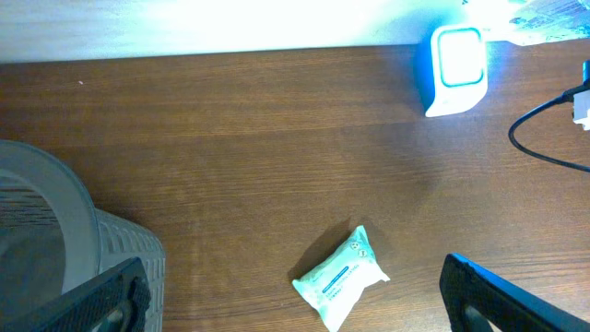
how much left or right till im lined up with the teal packet @ 330,287 -> Right: 47 mm.
Please tell me if, in the camera image, the end effector must shift up or down to be aimed at the teal packet @ 330,287. -> Down.
How far forward, along the gripper's axis, is the teal packet @ 330,287 from the tips of the jaws? -> Roughly 229 mm.
